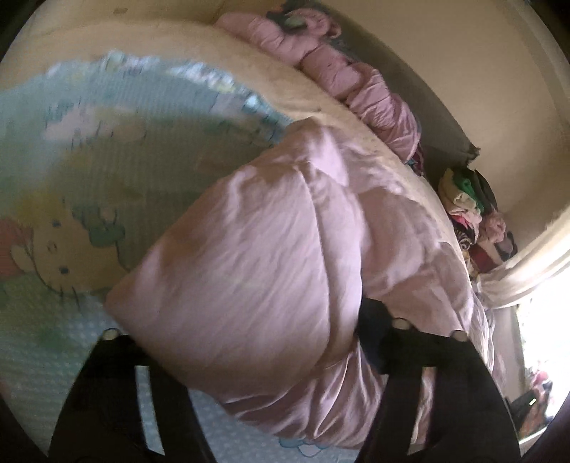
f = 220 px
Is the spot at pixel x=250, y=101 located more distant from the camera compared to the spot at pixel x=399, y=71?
no
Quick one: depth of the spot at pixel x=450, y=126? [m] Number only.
1.30
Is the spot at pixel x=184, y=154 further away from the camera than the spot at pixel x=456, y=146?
no
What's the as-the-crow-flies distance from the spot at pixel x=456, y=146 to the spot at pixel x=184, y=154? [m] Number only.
2.02
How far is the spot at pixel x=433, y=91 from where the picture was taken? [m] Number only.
1.26
